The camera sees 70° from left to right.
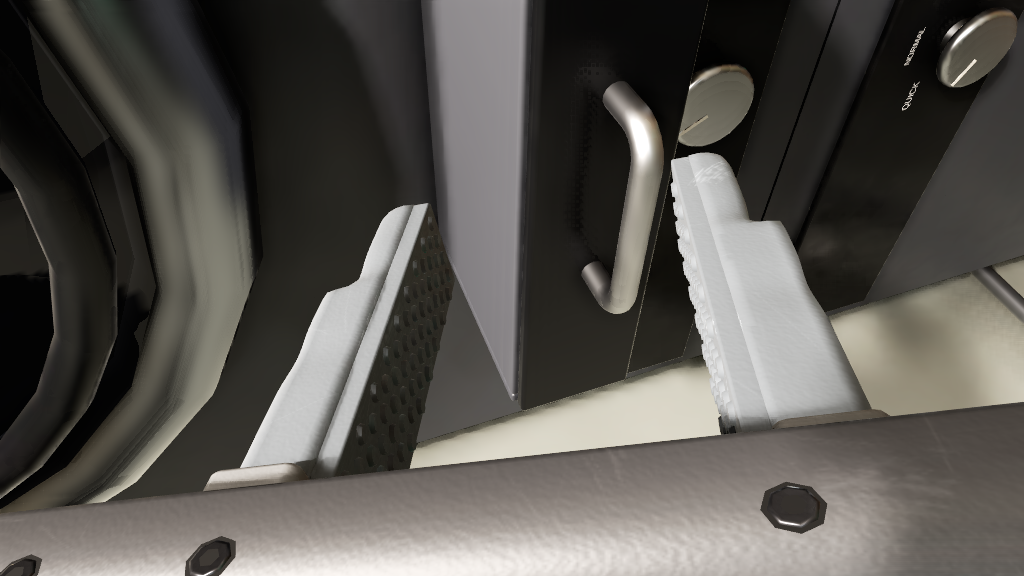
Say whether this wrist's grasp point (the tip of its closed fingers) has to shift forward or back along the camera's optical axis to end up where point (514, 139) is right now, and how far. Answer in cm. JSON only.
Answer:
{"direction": "forward", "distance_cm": 9.5}

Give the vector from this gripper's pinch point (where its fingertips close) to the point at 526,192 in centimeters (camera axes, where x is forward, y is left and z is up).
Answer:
(10.4, 0.4, 2.0)

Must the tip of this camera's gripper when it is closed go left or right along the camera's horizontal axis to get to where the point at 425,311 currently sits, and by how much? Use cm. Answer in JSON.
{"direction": "left", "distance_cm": 2.5}

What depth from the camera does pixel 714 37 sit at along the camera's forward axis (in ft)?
1.298

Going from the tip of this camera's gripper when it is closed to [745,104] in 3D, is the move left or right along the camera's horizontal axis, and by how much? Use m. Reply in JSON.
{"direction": "right", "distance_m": 0.122}

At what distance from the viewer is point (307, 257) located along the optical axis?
0.410m

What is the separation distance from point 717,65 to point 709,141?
4.8 cm

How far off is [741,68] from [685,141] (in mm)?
48

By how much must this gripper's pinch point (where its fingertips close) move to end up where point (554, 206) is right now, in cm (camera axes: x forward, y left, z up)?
(10.7, -0.6, 1.5)

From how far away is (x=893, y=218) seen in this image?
0.592 m

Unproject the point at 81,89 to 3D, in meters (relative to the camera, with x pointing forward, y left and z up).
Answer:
(0.250, 0.146, 0.068)

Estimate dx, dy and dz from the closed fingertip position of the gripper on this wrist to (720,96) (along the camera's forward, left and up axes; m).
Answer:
(0.248, -0.105, 0.091)

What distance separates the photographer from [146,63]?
0.808ft

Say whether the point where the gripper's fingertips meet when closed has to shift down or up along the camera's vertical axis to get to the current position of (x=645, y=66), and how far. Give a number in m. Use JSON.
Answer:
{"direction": "up", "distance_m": 0.056}

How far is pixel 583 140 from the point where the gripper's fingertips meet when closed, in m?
0.098

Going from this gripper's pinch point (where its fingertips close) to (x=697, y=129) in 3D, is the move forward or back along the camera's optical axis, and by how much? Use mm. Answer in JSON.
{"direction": "forward", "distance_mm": 260}

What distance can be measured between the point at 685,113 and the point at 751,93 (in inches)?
1.62

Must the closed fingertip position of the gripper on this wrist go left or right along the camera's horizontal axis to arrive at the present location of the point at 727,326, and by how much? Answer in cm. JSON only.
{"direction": "right", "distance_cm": 1.9}

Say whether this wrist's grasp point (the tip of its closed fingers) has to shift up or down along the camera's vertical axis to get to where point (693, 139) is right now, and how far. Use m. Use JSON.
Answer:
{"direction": "up", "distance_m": 0.071}

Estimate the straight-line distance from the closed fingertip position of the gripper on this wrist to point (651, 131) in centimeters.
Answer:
8.1
